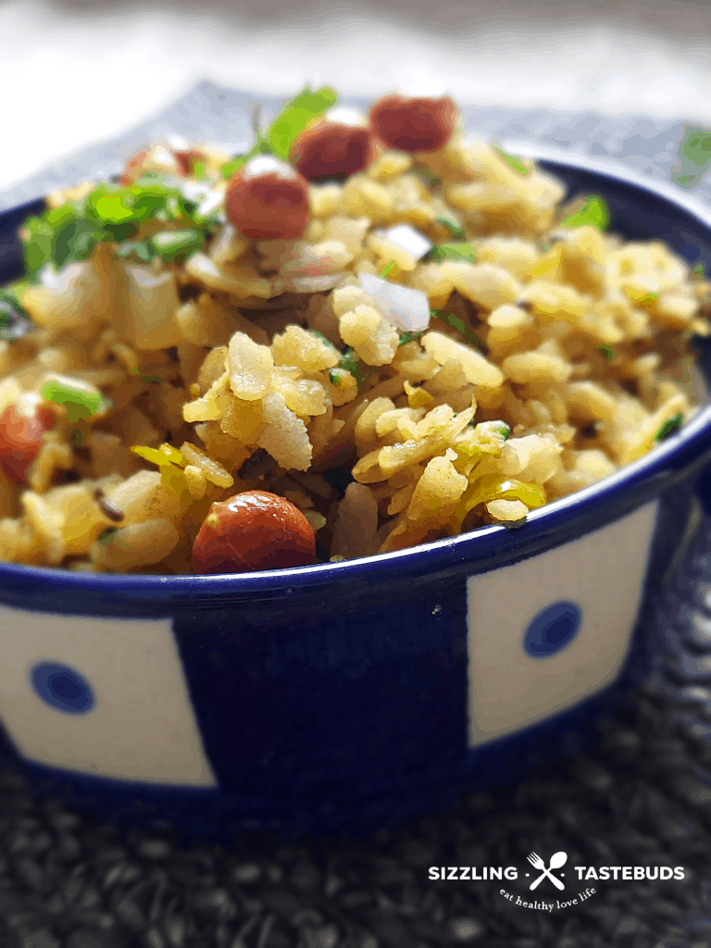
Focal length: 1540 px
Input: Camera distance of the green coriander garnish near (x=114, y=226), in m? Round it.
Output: 0.19 m
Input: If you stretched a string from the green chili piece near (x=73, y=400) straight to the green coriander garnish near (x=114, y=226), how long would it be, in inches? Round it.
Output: 1 in
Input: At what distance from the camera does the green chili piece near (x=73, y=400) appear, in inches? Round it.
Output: 7 in
